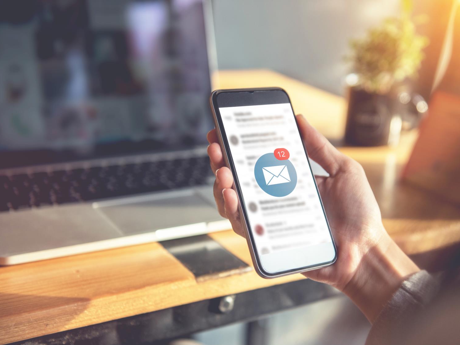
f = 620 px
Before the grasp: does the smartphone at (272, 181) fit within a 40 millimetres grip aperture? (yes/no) No
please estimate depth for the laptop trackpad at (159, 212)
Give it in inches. Looks like 22.0 inches.
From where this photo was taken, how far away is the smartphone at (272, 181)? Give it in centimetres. Looks like 48.7 centimetres.
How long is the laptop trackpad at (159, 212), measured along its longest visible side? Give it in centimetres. I'd guess 10.4 centimetres.
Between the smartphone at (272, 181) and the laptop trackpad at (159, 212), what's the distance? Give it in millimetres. About 127 millimetres apart.
